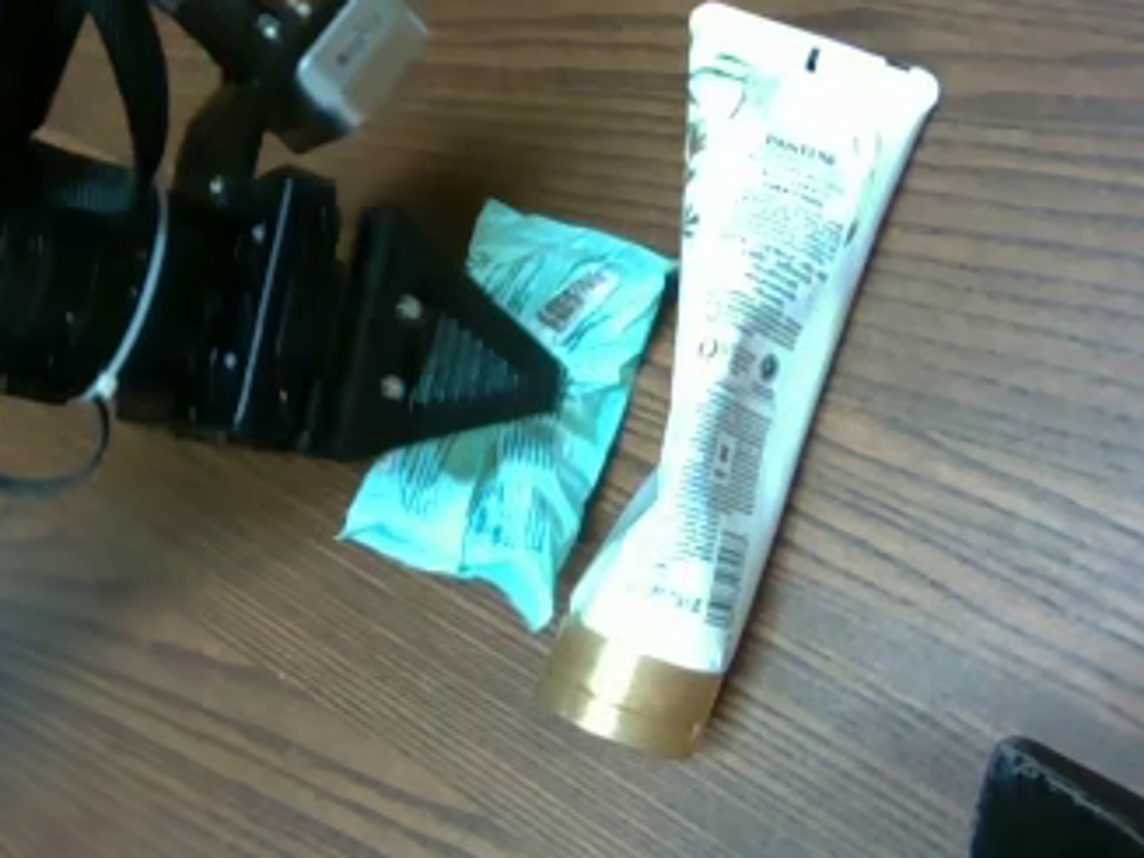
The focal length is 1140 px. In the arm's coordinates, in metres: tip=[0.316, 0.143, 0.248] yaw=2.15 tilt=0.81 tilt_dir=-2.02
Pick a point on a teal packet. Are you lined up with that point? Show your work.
Teal packet: pixel (470, 506)
Spot straight below the gripper: (858, 704)
Gap right in the image ≈ -0.105 m
Gap up in the image ≈ 0.058 m
Image right, in the arm's axes = (cos(yaw), sin(yaw)) = (cos(2.15), sin(2.15)) = (-0.547, 0.837)
Image up, in the arm's axes = (-sin(yaw), cos(yaw)) = (-0.837, -0.547)
Move = gap right × image right + gap up × image up = -0.105 × (-0.547, 0.837) + 0.058 × (-0.837, -0.547) = (0.009, -0.120) m
Goal = tip + move = (0.316, 0.143) + (0.009, -0.120) = (0.325, 0.023) m
Distance to move = √(0.009² + (-0.120)²) = 0.120 m
Lined up (within 0.02 m)? 0.120 ≥ 0.02, so no
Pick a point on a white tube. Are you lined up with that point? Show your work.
White tube: pixel (813, 110)
Spot straight below the gripper: (858, 704)
Gap right in the image ≈ 0.007 m, after correcting for the viewing angle (in raw pixels, the point is left of the landing spot)
Gap up in the image ≈ 0.160 m
Image right, in the arm's axes = (cos(yaw), sin(yaw)) = (cos(2.15), sin(2.15)) = (-0.547, 0.837)
Image up, in the arm's axes = (-sin(yaw), cos(yaw)) = (-0.837, -0.547)
Move = gap right × image right + gap up × image up = 0.007 × (-0.547, 0.837) + 0.160 × (-0.837, -0.547) = (-0.138, -0.082) m
Goal = tip + move = (0.316, 0.143) + (-0.138, -0.082) = (0.178, 0.061) m
Distance to move = √((-0.138)² + (-0.082)²) = 0.161 m
Lined up (within 0.02 m)? 0.161 ≥ 0.02, so no
